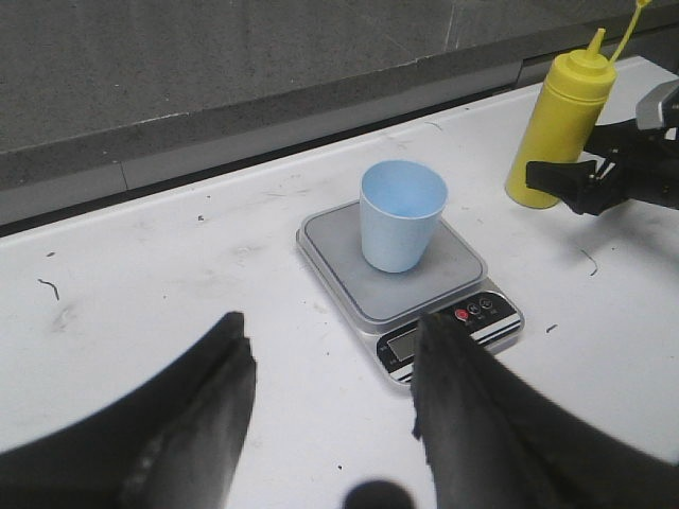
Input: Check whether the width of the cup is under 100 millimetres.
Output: yes
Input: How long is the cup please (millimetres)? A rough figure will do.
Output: approximately 98 millimetres
